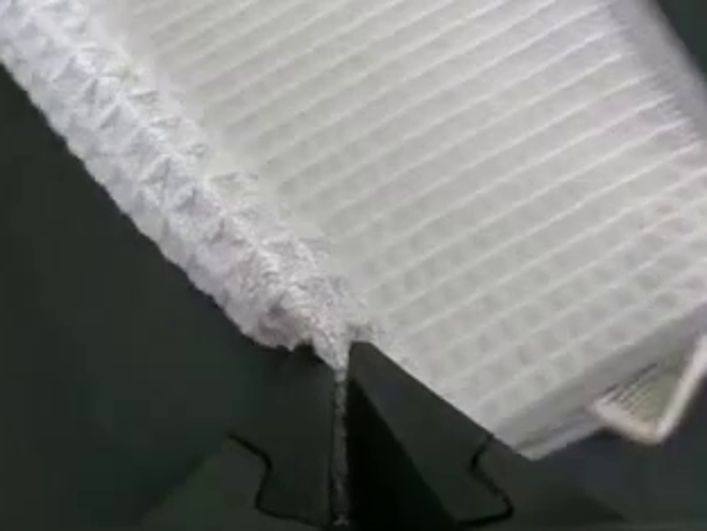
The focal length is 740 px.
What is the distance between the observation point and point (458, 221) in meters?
0.183

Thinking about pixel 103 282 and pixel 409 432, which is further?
pixel 103 282

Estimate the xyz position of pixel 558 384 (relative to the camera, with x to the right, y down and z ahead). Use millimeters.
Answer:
(46, 27, 175)

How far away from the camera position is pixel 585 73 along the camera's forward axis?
19.5 centimetres

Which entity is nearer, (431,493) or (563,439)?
(431,493)

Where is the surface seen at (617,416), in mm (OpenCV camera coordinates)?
(60, 34, 176)

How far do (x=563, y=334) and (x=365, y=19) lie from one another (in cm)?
9.5

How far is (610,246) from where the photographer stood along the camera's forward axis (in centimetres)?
18.3

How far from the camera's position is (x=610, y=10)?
0.200 meters

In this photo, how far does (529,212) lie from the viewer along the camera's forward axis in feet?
0.605

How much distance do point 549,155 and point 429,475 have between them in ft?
0.445

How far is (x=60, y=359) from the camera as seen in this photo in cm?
18.4

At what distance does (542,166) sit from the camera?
7.38 inches

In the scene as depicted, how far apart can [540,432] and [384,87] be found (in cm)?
9.3

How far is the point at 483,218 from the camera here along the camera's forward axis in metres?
0.184

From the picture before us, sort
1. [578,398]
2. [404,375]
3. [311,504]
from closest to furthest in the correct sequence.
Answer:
[311,504] → [404,375] → [578,398]

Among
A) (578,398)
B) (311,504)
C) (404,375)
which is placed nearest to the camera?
(311,504)

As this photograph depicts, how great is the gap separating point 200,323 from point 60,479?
0.053m

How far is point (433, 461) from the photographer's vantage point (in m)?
0.070

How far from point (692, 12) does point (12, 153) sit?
0.625 feet

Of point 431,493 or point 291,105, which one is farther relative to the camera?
point 291,105

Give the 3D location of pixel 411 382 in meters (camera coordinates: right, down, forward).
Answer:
(0.007, 0.014, 0.092)

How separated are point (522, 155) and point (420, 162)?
0.083ft
